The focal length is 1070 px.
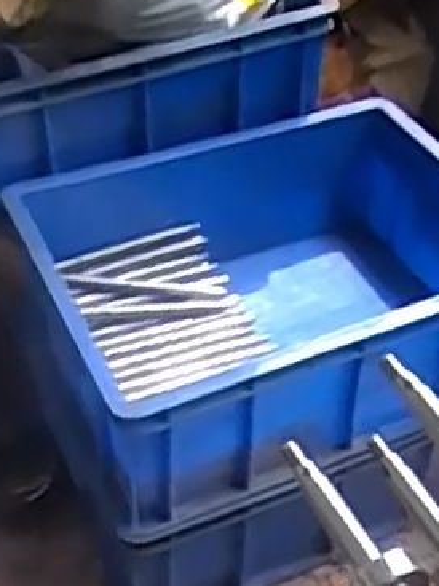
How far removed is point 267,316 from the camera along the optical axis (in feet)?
3.37

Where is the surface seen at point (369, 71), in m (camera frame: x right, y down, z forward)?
(0.176, -0.260, 1.234)

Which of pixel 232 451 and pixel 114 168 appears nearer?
pixel 232 451

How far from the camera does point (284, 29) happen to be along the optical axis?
952 mm

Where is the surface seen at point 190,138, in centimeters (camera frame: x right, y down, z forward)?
(-2.7, -14.6, 99.6)

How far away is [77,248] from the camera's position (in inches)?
38.65

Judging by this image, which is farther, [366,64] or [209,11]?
[366,64]

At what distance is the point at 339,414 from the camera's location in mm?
851

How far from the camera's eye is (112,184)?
3.147 ft

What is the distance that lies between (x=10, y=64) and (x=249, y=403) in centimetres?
34.6

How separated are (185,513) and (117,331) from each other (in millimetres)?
186

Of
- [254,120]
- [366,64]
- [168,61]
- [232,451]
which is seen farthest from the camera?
[366,64]

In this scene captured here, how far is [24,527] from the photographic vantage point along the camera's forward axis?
3.191 ft

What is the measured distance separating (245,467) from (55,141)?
0.33 metres

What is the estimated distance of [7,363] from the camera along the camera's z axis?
96.8 centimetres

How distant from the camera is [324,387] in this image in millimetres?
821

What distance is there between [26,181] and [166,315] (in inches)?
6.78

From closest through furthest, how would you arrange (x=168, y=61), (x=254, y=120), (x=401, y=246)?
(x=168, y=61) < (x=254, y=120) < (x=401, y=246)

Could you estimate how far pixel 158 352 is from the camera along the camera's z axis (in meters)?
0.95

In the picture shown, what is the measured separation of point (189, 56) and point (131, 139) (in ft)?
0.32

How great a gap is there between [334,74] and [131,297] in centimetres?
41.2

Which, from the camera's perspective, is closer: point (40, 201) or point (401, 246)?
point (40, 201)

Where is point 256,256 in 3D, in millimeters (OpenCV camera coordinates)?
(37, -37, 1068)
